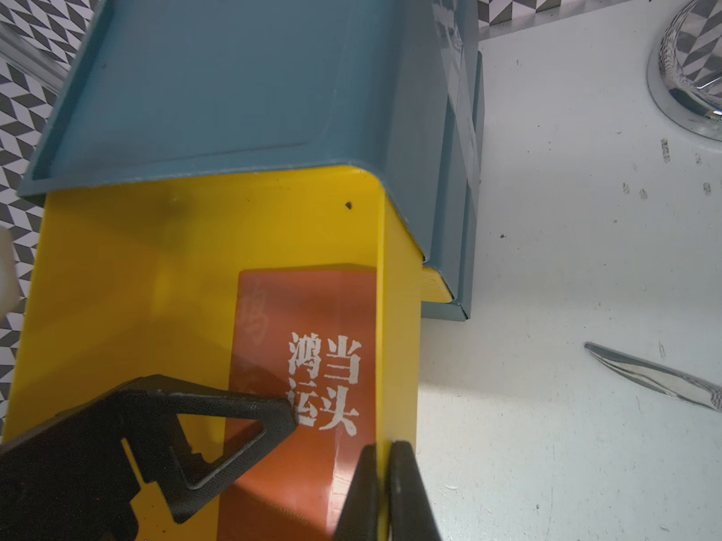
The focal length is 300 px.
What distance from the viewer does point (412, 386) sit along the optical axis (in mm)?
105

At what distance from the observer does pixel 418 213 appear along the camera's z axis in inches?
4.11

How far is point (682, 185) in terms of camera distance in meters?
0.26

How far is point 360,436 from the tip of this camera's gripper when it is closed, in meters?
0.04

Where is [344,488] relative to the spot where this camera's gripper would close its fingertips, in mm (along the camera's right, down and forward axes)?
(-12, 37, 39)

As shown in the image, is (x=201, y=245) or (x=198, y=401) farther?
(x=201, y=245)

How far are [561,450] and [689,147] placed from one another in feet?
0.86

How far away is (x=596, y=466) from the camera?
0.729 feet

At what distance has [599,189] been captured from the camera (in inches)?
10.89

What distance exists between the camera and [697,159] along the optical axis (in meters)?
0.26

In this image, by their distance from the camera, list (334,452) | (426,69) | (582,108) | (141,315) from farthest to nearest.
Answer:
(582,108)
(141,315)
(334,452)
(426,69)

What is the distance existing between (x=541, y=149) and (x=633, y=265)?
0.13 m

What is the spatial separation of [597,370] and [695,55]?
0.881 ft

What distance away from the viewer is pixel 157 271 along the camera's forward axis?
7.48 inches

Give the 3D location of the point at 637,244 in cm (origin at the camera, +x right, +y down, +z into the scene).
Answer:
(22.9, -2.0, 25.4)

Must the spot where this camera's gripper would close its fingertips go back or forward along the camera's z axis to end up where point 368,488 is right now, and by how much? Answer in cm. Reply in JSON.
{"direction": "back", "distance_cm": 2.2}

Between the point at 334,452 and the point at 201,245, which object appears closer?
the point at 334,452

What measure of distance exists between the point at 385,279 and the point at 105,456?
0.495ft

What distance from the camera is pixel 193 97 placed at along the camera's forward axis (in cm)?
11.5

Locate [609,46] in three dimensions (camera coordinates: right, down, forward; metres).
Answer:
(0.250, -0.211, 0.313)

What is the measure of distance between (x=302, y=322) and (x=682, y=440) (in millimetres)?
275

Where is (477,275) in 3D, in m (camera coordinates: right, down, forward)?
(0.111, 0.005, 0.290)

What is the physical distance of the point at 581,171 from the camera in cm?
28.6

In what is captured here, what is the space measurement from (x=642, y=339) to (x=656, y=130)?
0.18 meters

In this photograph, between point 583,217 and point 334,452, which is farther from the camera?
point 583,217

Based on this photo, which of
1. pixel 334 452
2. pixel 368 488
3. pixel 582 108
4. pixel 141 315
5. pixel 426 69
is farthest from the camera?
pixel 582 108

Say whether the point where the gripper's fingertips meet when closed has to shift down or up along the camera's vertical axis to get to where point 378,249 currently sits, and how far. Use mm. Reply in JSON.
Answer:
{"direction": "up", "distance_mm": 59}
